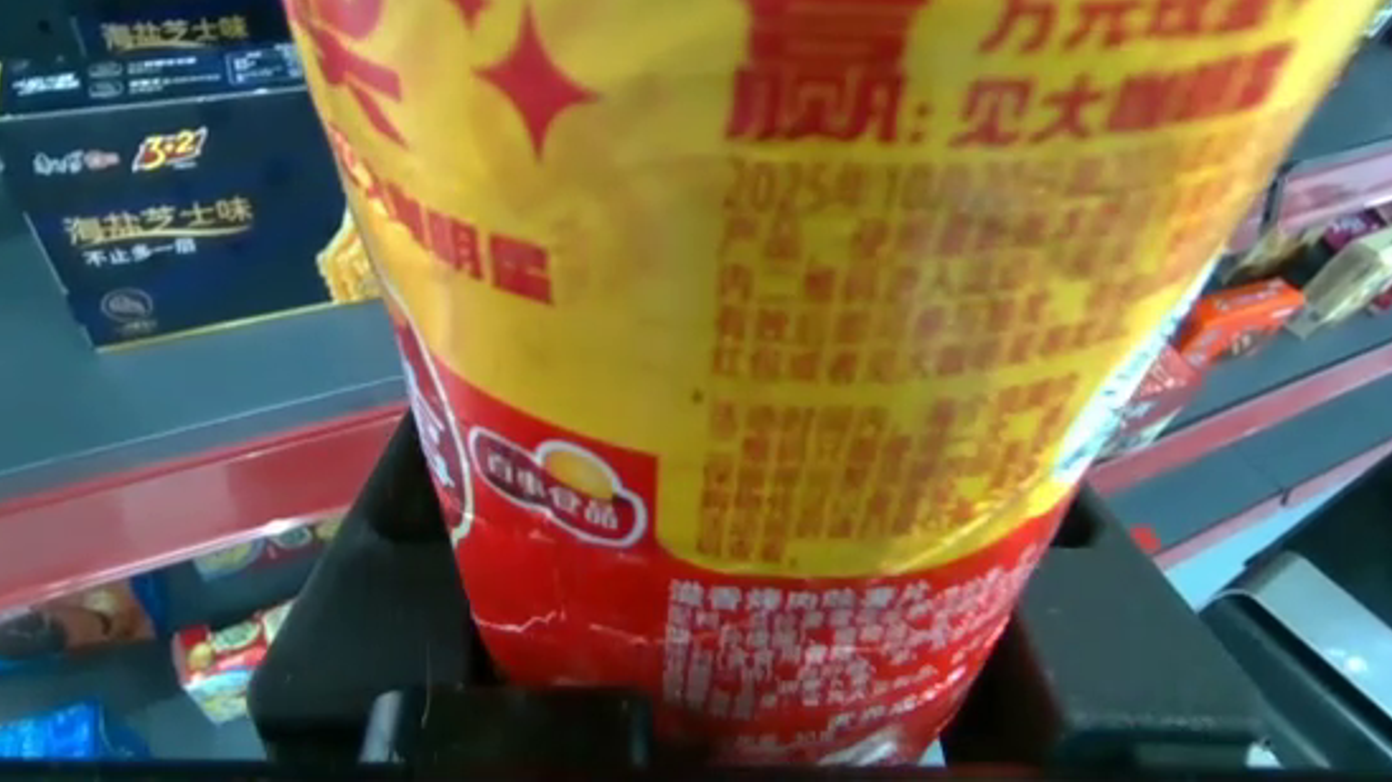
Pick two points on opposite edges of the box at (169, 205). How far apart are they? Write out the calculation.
Physical size ~ 10.3 cm
Endpoints: (142, 54), (191, 328)
Size in pixels = sqrt((191 - 142)**2 + (328 - 54)**2) = 278 px
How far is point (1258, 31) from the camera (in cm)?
3.9
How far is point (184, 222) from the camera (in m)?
0.29
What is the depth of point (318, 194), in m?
0.31
